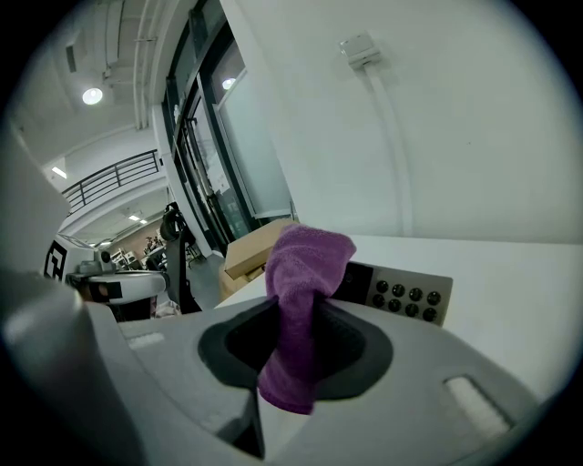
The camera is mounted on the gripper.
estimated depth of the point at (373, 258) = 27.6cm
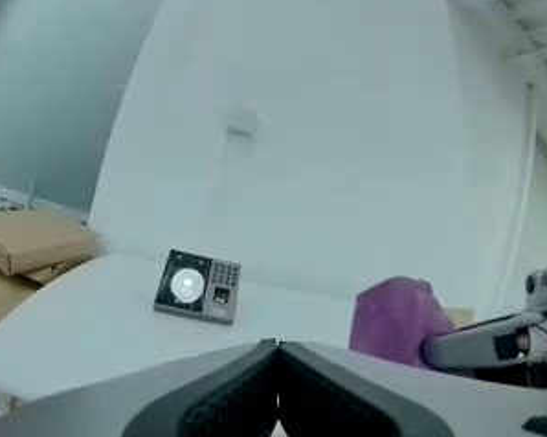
estimated depth of the point at (122, 103) = 71.3cm
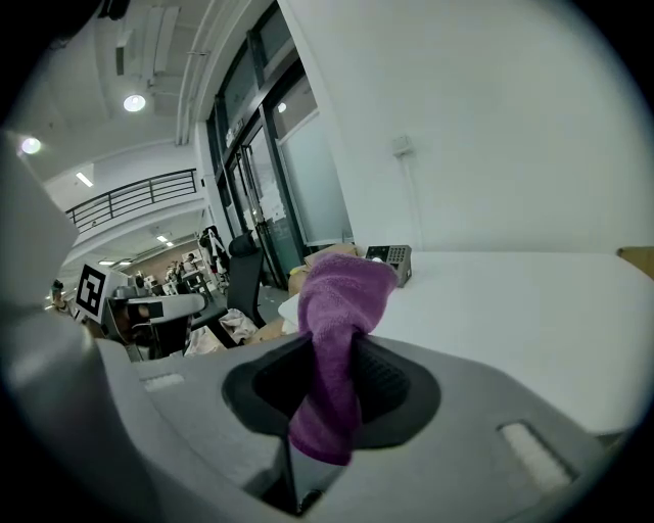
estimated depth of the point at (420, 247) = 69.0cm
